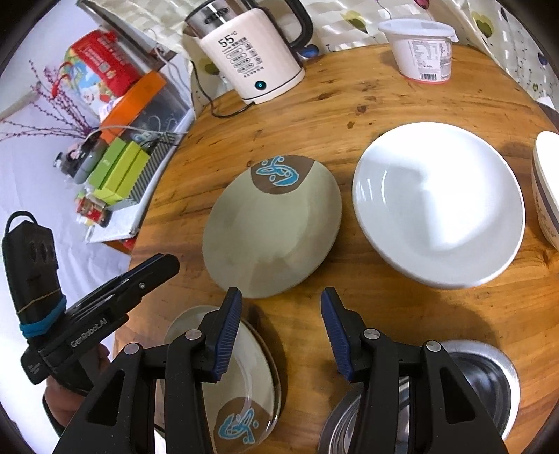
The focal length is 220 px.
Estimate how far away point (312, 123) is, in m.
0.253
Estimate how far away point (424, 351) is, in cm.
6.1
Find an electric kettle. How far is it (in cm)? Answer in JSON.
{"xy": [252, 59], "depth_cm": 26.9}
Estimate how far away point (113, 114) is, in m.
0.400
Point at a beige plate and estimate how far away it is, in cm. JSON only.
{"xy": [273, 227], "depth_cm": 20.4}
